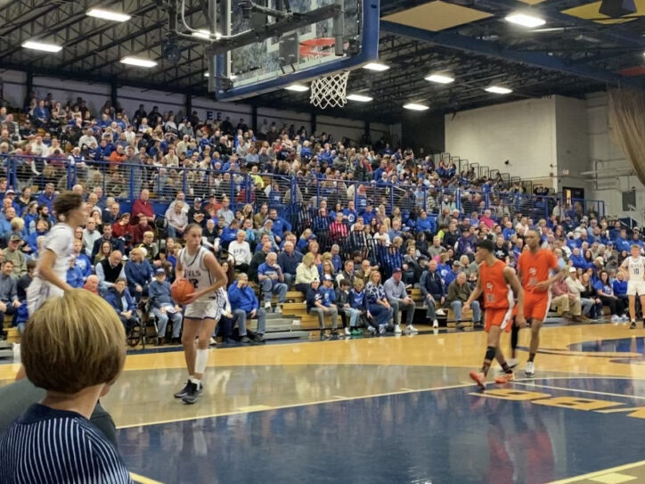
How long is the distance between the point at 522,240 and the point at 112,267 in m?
12.7

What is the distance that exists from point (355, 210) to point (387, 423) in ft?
49.8

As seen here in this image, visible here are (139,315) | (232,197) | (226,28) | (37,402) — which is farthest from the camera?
(232,197)

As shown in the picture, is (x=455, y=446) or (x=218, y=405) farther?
(x=218, y=405)

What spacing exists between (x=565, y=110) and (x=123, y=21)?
60.6 ft

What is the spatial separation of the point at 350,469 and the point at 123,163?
13.6 meters

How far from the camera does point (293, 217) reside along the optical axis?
66.4ft

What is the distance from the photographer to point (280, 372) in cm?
1027

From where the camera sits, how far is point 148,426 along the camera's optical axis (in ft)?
21.7

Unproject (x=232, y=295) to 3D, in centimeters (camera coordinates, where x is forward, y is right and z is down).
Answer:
(1477, -163, 97)

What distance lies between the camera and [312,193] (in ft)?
72.5

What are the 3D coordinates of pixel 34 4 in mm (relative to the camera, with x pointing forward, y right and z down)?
(24168, -8537, -7024)

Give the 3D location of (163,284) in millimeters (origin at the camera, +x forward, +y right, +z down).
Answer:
(13946, -2728, 734)

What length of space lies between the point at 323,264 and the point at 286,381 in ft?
25.1

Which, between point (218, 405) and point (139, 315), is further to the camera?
point (139, 315)

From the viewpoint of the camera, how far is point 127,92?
33.1 metres

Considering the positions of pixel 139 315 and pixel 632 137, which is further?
pixel 632 137

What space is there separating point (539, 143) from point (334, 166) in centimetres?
1164

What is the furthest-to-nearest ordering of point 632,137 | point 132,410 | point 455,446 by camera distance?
point 632,137 → point 132,410 → point 455,446

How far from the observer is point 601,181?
33.8 metres

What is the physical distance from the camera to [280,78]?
1055cm

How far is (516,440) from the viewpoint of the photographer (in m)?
5.85

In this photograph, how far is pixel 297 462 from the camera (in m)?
5.30
